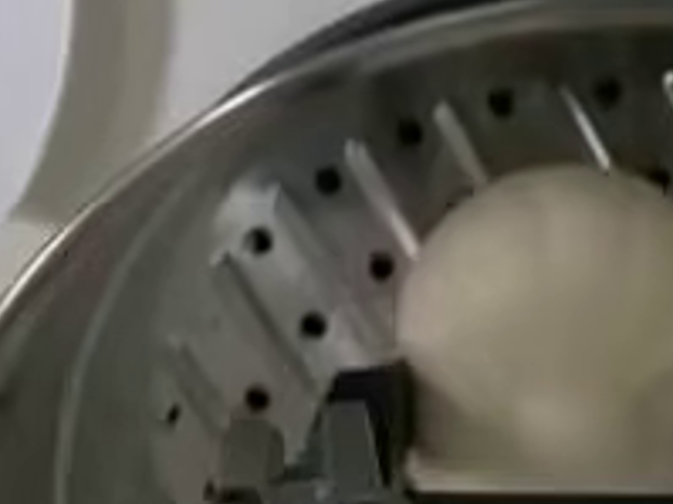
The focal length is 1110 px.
Is the surface at (147,113) nearer the camera than the surface at (191,424), or is it the reverse? Tell me briefly. -> It looks like the surface at (191,424) is nearer.
Distance of the surface at (15,25) from the lens (inches)? A rough figure will do. Tell me briefly. -> Depth: 16 inches.
What depth does the camera see the surface at (356,197) at (inches)? A rough figure will do. Tell me briefly. -> 11 inches, roughly.
What's the camera depth reading for the surface at (664,180) (inches)? A rough figure will do. Tell me briefly. -> 10 inches or so.
depth of the surface at (130,414)
Answer in inches. A rough figure will do. Tell me briefly. -> Close to 11 inches.
If you stretched a string from the surface at (147,113) straight to the surface at (356,197), how long would it be (inches)? A rough figure will do. Tell me briefly. -> ~7 inches
From the camera, how far is the surface at (441,204) (inches)? A rough figure will do. Tell me briefly. -> The depth is 11 inches.
